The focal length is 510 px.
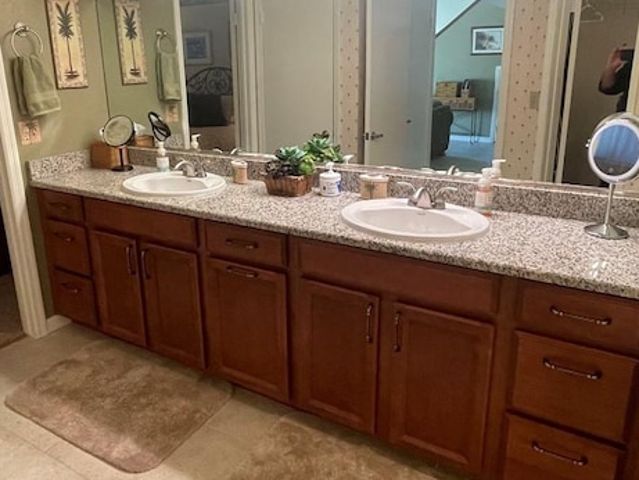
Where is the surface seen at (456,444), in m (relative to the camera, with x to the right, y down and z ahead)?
(0.45, 0.67, 1.77)

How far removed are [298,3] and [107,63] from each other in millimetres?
1257

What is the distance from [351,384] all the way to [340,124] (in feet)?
3.71

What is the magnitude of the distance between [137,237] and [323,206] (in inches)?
34.5

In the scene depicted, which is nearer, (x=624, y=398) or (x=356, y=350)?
(x=624, y=398)

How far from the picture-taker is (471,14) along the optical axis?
191cm

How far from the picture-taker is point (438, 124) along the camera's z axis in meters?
2.07

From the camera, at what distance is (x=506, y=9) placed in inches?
72.8

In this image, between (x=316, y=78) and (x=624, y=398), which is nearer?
(x=624, y=398)

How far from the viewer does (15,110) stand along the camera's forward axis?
2.42m

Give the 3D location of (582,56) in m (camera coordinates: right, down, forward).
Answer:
(0.91, -0.64, 1.79)

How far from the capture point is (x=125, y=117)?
9.15 feet

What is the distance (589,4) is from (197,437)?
7.01 feet

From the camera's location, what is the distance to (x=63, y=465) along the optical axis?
6.31 feet

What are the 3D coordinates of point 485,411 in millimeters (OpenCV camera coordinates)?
(518, 533, 1676)

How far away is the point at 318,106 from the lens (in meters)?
2.34

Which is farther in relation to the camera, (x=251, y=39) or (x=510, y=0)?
(x=251, y=39)

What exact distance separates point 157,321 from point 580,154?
6.20 feet

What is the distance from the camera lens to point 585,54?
5.84 feet

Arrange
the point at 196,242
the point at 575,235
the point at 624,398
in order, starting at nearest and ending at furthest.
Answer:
the point at 624,398
the point at 575,235
the point at 196,242

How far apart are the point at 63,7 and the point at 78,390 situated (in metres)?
1.93

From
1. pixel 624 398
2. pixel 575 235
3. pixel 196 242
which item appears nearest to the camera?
pixel 624 398

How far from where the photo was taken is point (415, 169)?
7.07 feet
